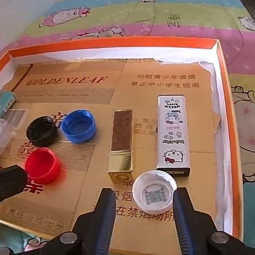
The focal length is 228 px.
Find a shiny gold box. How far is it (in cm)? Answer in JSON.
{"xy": [122, 146], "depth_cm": 17.0}
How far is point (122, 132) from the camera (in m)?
0.18
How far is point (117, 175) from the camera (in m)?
0.16
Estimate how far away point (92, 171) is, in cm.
18.0
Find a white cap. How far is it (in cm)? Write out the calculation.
Location: (154, 192)
Edges: (147, 213), (158, 170)
Span in pixels = √((158 - 147)² + (213 - 170)²) = 44 px
Physical span ≈ 3.2 cm
Distance = focal length × physical span / span in pixels = 228 × 3.2 / 44 = 16.6 cm
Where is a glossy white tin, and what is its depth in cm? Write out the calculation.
Location: (173, 132)
Edges: (157, 135), (187, 135)
Span in pixels = 187 - 157 = 30 px
Physical span ≈ 2.5 cm
Distance = focal length × physical span / span in pixels = 228 × 2.5 / 30 = 19.0 cm
